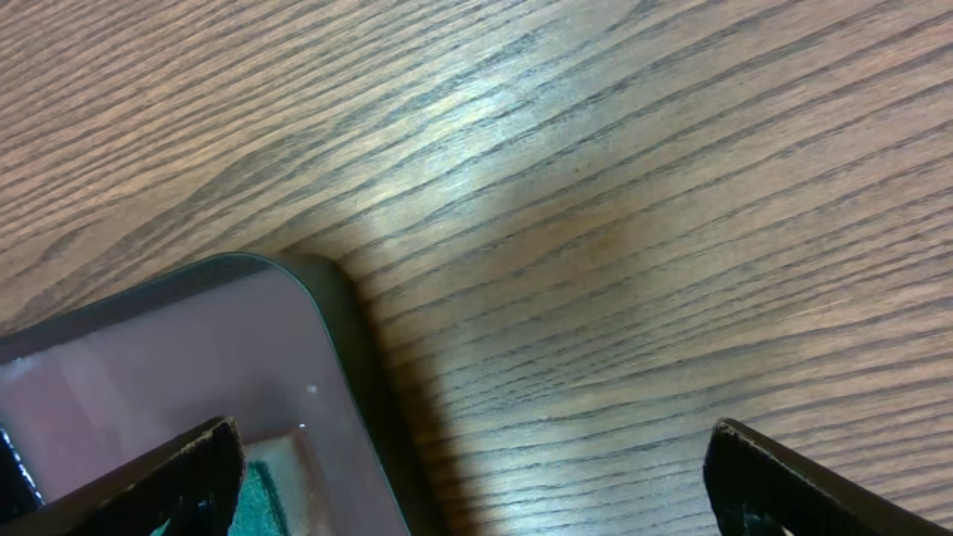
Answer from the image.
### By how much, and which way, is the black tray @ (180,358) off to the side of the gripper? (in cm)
11.5 cm to the left.

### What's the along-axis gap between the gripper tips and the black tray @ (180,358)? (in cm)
8.4 cm.

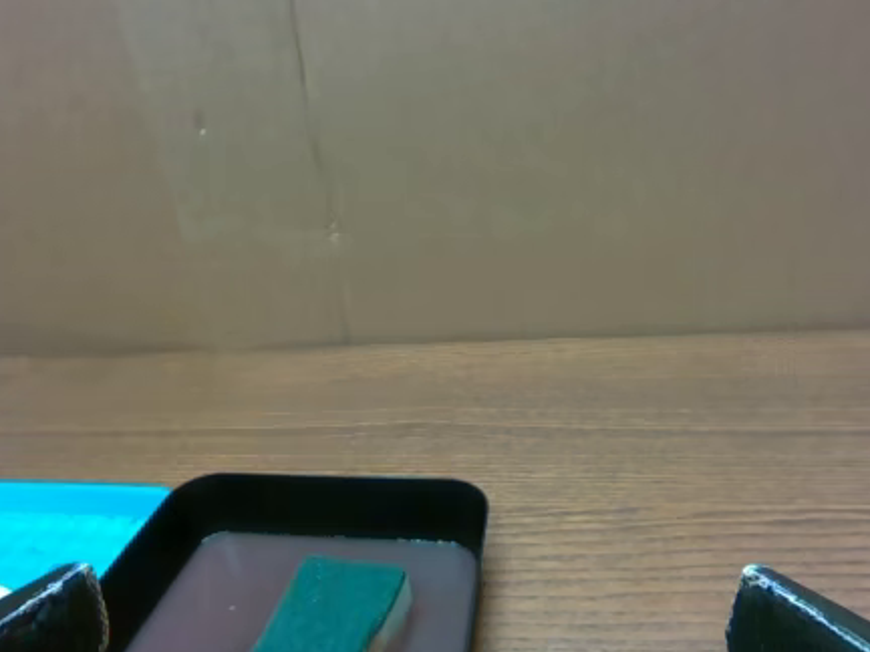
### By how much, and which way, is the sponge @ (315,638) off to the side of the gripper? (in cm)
4.4 cm to the left.

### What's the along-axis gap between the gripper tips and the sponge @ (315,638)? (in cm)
13.7 cm.

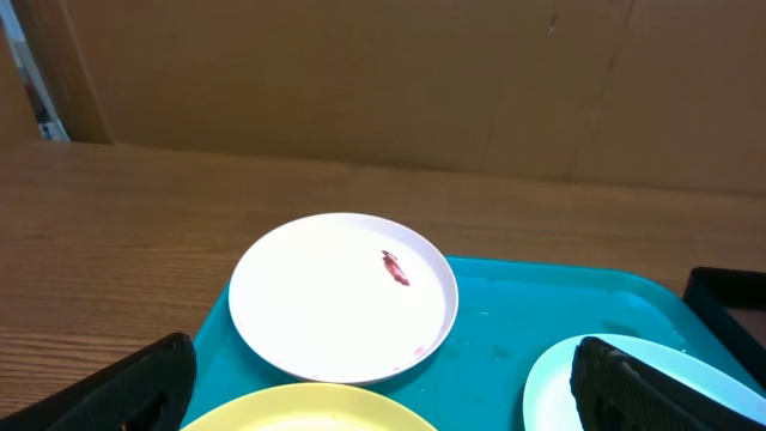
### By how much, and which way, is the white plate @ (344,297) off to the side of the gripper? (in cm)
3.5 cm to the left.

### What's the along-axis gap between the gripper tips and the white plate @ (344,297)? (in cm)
20.2 cm.

